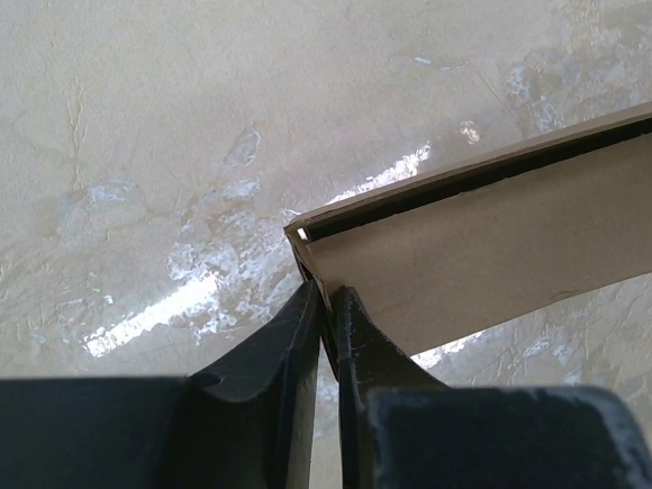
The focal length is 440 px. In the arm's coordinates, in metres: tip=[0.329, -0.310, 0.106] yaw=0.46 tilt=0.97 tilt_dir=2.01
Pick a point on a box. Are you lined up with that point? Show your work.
Box: at (591, 205)
Where the gripper would land if lowered straight down: (329, 295)
Offset right in the image ≈ 0.090 m
Offset up in the image ≈ 0.030 m
Image right, in the arm's axes = (cos(yaw), sin(yaw)) = (cos(0.46), sin(0.46)) = (0.896, 0.444)
Image up, in the arm's axes = (-sin(yaw), cos(yaw)) = (-0.444, 0.896)
Move = offset right · image right + offset up · image up = 0.090 · (0.896, 0.444) + 0.030 · (-0.444, 0.896) = (0.067, 0.067) m
Goal = tip + move = (0.329, -0.310) + (0.067, 0.067) = (0.396, -0.243) m
Distance to move = √(0.067² + 0.067²) = 0.095 m
Lined up (within 0.02 m)? 0.095 ≥ 0.02, so no
